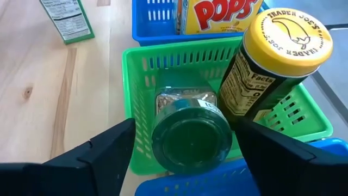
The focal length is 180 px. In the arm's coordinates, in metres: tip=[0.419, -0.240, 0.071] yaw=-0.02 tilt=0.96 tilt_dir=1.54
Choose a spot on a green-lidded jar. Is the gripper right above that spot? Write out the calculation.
Green-lidded jar: at (191, 133)
Spot straight below the gripper: (190, 127)
Error right in the picture ≈ -0.001 m
Error up in the picture ≈ -0.009 m
Picture right, in the arm's axes = (cos(yaw), sin(yaw)) = (cos(-0.02), sin(-0.02)) = (1.000, -0.020)
Picture up, in the arm's axes = (-sin(yaw), cos(yaw)) = (0.020, 1.000)
Move = error right × picture right + error up × picture up = -0.001 × (1.000, -0.020) + (-0.009) × (0.020, 1.000) = (-0.001, -0.009) m
Target = tip + move = (0.419, -0.240) + (-0.001, -0.009) = (0.418, -0.249) m
Length of the move = √((-0.001)² + (-0.009)²) = 0.009 m
Lined up (within 0.02 m)? 0.009 < 0.02, so yes
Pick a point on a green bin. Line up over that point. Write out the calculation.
Green bin: at (128, 93)
Spot straight below the gripper: (190, 127)
Error right in the picture ≈ -0.047 m
Error up in the picture ≈ 0.036 m
Picture right, in the arm's axes = (cos(yaw), sin(yaw)) = (cos(-0.02), sin(-0.02)) = (1.000, -0.020)
Picture up, in the arm's axes = (-sin(yaw), cos(yaw)) = (0.020, 1.000)
Move = error right × picture right + error up × picture up = -0.047 × (1.000, -0.020) + 0.036 × (0.020, 1.000) = (-0.046, 0.037) m
Target = tip + move = (0.419, -0.240) + (-0.046, 0.037) = (0.373, -0.203) m
Length of the move = √((-0.046)² + 0.037²) = 0.059 m
Lined up before the move (within 0.02 m)? 0.059 ≥ 0.02, so no
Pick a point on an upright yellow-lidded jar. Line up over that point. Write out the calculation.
Upright yellow-lidded jar: at (277, 59)
Spot straight below the gripper: (190, 127)
Error right in the picture ≈ 0.047 m
Error up in the picture ≈ 0.027 m
Picture right, in the arm's axes = (cos(yaw), sin(yaw)) = (cos(-0.02), sin(-0.02)) = (1.000, -0.020)
Picture up, in the arm's axes = (-sin(yaw), cos(yaw)) = (0.020, 1.000)
Move = error right × picture right + error up × picture up = 0.047 × (1.000, -0.020) + 0.027 × (0.020, 1.000) = (0.048, 0.026) m
Target = tip + move = (0.419, -0.240) + (0.048, 0.026) = (0.467, -0.214) m
Length of the move = √(0.048² + 0.026²) = 0.055 m
Lined up before the move (within 0.02 m)? 0.055 ≥ 0.02, so no
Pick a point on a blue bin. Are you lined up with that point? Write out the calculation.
Blue bin: at (147, 21)
Spot straight below the gripper: (190, 127)
Error right in the picture ≈ -0.050 m
Error up in the picture ≈ 0.195 m
Picture right, in the arm's axes = (cos(yaw), sin(yaw)) = (cos(-0.02), sin(-0.02)) = (1.000, -0.020)
Picture up, in the arm's axes = (-sin(yaw), cos(yaw)) = (0.020, 1.000)
Move = error right × picture right + error up × picture up = -0.050 × (1.000, -0.020) + 0.195 × (0.020, 1.000) = (-0.046, 0.196) m
Target = tip + move = (0.419, -0.240) + (-0.046, 0.196) = (0.373, -0.044) m
Length of the move = √((-0.046)² + 0.196²) = 0.201 m
Lined up (within 0.02 m)? 0.201 ≥ 0.02, so no
